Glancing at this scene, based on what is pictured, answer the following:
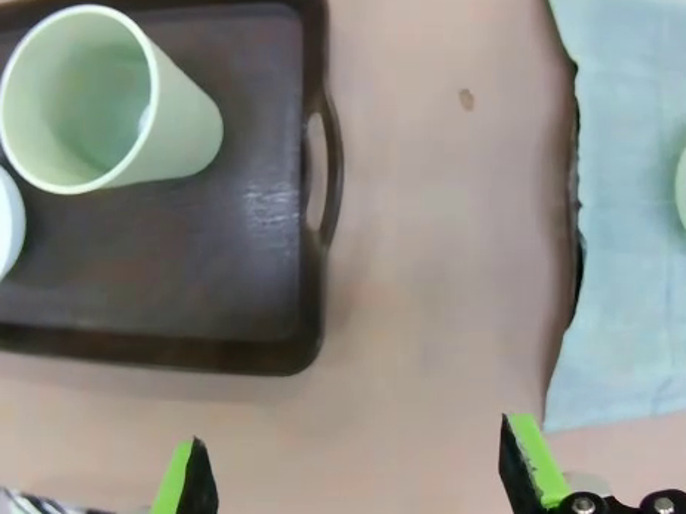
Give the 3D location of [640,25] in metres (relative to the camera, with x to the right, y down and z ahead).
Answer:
(0.228, -0.173, 0.339)

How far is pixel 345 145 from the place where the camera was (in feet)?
1.246

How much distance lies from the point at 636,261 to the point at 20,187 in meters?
0.462

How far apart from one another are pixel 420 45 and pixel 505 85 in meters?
0.073

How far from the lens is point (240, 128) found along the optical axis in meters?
0.365

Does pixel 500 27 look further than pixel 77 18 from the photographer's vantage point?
Yes

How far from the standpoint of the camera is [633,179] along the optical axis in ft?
1.150

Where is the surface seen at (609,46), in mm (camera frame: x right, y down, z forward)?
(199, -154, 344)

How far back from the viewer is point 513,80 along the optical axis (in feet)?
1.265

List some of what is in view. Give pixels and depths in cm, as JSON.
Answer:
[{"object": "counter", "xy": [445, 265], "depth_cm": 39.8}]

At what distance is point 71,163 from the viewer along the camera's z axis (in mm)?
235

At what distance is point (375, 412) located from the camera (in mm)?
407

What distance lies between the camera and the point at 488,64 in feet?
1.255

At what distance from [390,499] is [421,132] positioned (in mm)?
297

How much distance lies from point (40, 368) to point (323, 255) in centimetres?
24.2

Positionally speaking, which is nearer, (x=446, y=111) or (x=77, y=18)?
(x=77, y=18)

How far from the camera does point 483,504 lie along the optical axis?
43.0 cm
